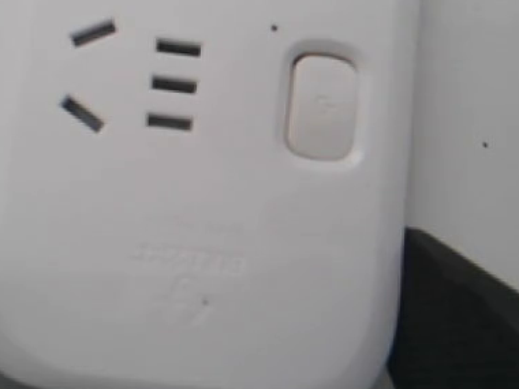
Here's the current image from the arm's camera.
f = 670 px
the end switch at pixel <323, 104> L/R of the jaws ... right
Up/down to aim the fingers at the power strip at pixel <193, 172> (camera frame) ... up
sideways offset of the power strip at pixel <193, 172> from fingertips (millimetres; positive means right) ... +1
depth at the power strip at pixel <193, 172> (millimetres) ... 105
